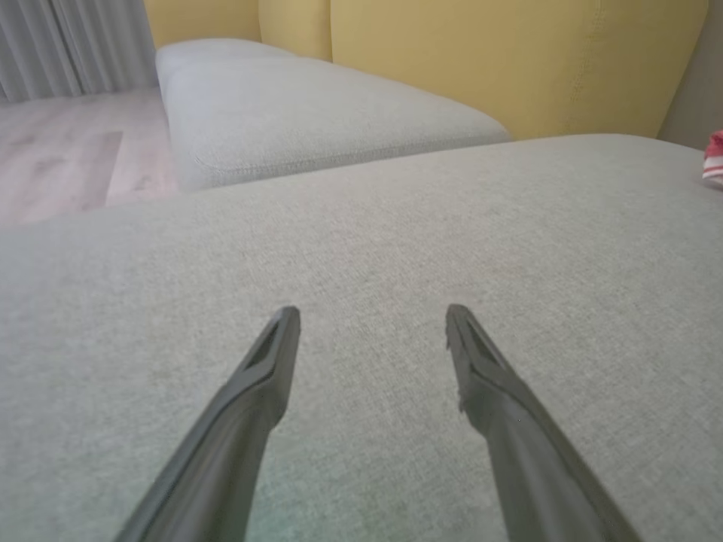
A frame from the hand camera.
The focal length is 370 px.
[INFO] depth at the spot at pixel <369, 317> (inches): 6.6
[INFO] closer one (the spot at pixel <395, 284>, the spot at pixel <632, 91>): spot at pixel <395, 284>
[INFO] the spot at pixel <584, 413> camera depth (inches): 5.2
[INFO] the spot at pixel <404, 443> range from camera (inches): 4.8
